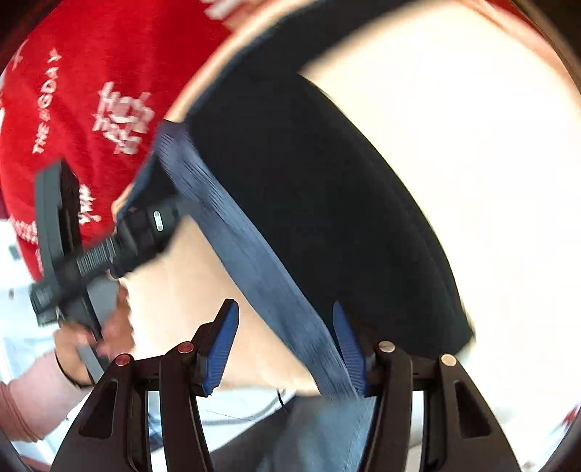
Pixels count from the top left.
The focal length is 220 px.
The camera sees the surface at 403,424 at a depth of 0.037 m.
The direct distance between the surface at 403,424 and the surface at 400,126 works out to 0.182 m.
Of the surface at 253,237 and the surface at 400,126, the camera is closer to the surface at 400,126.
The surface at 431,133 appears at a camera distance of 0.124 m.
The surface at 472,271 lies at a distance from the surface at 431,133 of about 0.107 m.
